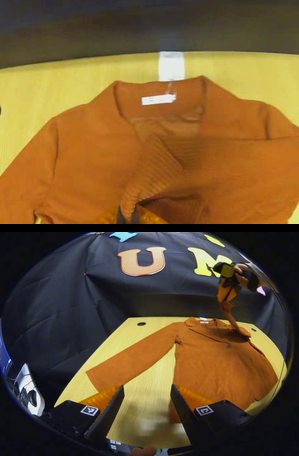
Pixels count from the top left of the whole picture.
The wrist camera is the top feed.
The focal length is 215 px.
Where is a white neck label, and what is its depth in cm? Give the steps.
Location: (158, 99)
Edge pixels: (140, 101), (175, 97)
Apparent size = √((175 − 140)² + (101 − 97)²) = 35 px
Real size ≈ 6.2 cm
Depth = focal length × real size ÷ apparent size = 215 × 6.2 ÷ 35 = 38.1 cm
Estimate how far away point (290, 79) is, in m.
0.351
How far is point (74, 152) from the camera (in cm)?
36.1
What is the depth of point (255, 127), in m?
0.311
